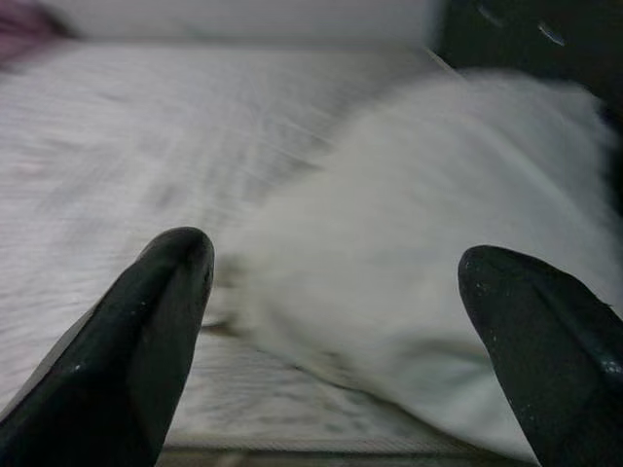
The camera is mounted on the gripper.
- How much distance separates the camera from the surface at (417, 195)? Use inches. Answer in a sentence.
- The depth of the surface at (417, 195) is 12.4 inches.
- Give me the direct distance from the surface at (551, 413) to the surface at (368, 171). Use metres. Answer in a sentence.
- The distance from the surface at (551, 413) to the surface at (368, 171) is 0.294 metres.
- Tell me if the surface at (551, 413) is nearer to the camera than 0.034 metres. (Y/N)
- N
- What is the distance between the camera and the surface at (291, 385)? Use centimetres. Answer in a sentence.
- Looking through the camera, the surface at (291, 385) is about 35.0 centimetres away.
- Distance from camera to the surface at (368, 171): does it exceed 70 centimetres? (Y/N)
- N
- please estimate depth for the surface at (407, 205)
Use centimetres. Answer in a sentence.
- The estimated depth of the surface at (407, 205) from the camera is 30.8 centimetres.
